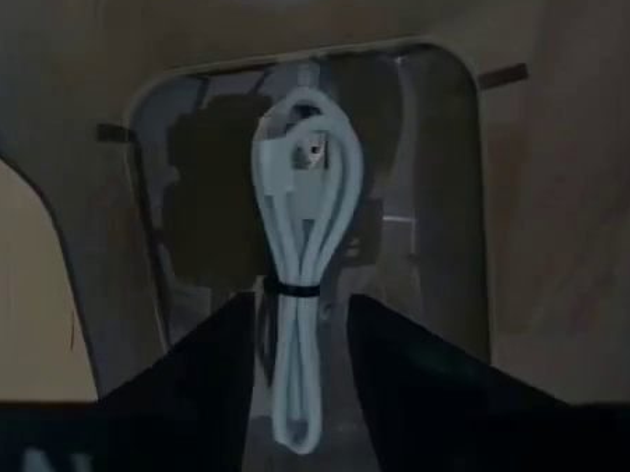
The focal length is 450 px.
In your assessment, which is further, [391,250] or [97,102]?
[391,250]

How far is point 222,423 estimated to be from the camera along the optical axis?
6.5 cm

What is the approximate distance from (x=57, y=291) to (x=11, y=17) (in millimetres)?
90

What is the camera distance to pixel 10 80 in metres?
0.135

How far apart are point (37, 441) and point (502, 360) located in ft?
0.617

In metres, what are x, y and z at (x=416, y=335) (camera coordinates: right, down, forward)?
(0.018, 0.018, 0.084)

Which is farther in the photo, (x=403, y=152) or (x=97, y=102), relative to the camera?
(x=403, y=152)

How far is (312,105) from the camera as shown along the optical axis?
0.458 feet

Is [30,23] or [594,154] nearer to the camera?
[30,23]

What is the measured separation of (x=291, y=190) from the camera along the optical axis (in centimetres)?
13.3

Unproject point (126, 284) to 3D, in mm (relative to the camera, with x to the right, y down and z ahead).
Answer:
(-67, 17, 154)

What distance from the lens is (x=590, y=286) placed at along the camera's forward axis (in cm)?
19.1

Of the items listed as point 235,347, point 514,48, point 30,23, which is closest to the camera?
point 235,347

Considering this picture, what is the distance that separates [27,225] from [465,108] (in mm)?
159

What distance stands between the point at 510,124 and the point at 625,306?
3.61 inches

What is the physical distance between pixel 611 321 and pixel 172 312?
0.176m

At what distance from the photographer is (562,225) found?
0.184 m

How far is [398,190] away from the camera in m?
0.168

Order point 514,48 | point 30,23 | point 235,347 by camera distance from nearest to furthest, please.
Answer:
1. point 235,347
2. point 30,23
3. point 514,48

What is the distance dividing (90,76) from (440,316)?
153mm

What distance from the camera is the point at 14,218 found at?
0.470 ft

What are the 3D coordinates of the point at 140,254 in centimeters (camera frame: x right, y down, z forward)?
(-6.1, 0.7, 15.3)

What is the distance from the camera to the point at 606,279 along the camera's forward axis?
192mm
